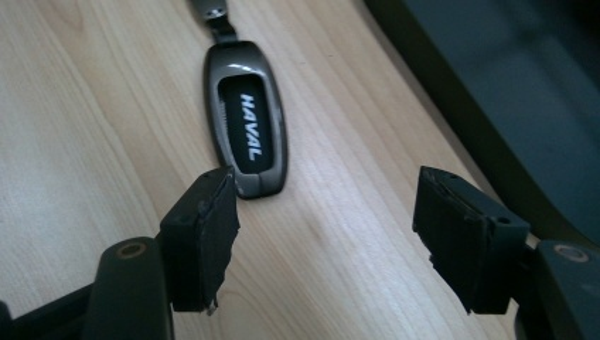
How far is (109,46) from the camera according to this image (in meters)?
0.179

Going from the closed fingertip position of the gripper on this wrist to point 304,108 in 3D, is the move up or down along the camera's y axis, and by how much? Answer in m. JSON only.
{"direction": "up", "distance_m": 0.044}

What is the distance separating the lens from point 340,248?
173 mm

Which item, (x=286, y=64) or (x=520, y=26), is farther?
(x=520, y=26)

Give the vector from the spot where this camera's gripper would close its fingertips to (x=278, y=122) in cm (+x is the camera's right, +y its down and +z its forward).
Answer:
(-2.0, -3.2, 5.4)

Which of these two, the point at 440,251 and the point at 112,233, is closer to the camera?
the point at 440,251

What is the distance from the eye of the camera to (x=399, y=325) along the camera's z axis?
169 mm

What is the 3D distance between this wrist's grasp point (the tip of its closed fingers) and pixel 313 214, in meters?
0.065

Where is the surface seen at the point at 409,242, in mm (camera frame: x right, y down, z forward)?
(64, 43, 179)

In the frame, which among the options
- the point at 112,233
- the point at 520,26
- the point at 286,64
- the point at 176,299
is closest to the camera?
the point at 176,299

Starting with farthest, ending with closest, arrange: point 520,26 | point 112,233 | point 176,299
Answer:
point 520,26
point 112,233
point 176,299

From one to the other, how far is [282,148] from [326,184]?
1.37 inches

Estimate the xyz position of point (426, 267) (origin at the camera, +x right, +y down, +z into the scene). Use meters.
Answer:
(0.074, 0.056, 0.177)

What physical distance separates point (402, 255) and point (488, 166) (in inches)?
3.02

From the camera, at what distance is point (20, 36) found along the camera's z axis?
0.568ft

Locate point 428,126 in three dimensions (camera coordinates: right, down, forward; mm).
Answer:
(82, -27, 195)

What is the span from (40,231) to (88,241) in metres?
0.024

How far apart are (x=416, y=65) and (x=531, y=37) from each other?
0.327 ft

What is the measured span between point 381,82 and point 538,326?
0.161 metres

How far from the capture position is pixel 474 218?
2.80 inches

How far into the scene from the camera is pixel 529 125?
204 mm

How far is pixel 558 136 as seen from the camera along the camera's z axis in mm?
205

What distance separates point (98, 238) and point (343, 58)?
0.571 feet

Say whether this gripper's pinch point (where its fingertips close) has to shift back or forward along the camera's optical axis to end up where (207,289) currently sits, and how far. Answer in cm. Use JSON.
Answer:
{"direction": "back", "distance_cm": 4.1}

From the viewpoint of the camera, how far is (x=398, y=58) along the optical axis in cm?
20.2

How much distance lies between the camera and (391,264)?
175mm
